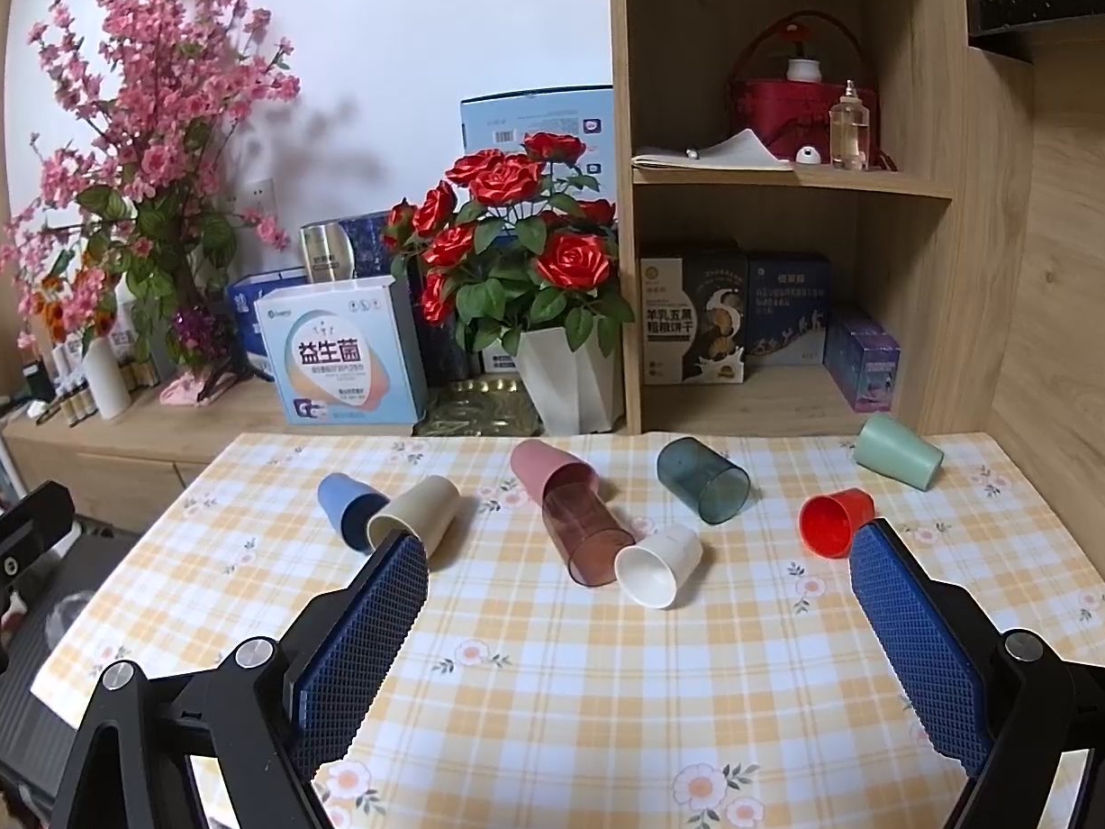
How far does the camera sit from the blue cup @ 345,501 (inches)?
I'd say 20.7 inches.

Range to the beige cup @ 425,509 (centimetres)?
I'd say 53.4 centimetres.

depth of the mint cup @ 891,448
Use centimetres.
Looks like 62.3 centimetres.

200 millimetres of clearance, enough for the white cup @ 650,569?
yep

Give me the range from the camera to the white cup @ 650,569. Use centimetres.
Close to 48.8 centimetres.

